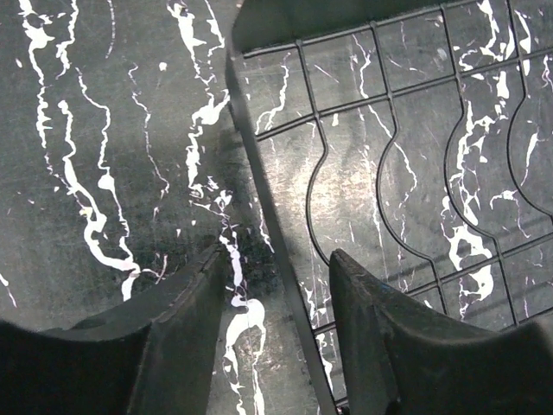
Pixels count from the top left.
Guess how far the surface at 550,76 is from the lens. [cm]
Answer:
20.9
Depth reading at the surface at 155,296, in cm?
Answer:
9.3
Estimate how far the surface at 550,76 lies from the surface at 352,77 in the physical scene. [cm]
Answer:
12.0
